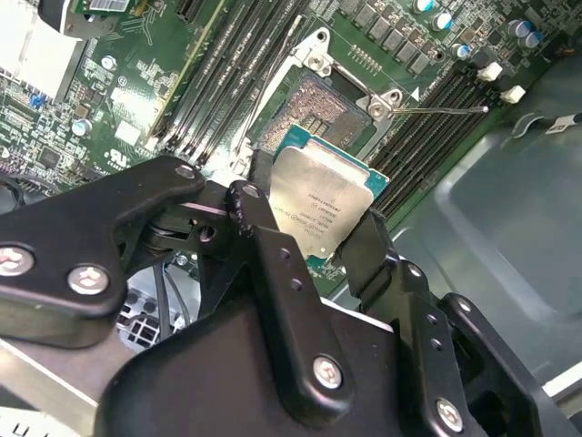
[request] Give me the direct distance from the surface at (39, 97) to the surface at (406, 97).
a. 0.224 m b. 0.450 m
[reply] a. 0.224 m
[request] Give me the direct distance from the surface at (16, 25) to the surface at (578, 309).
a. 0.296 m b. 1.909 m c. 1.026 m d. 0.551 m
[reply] a. 0.296 m
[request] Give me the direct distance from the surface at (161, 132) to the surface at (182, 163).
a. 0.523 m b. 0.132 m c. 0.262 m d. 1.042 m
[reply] b. 0.132 m
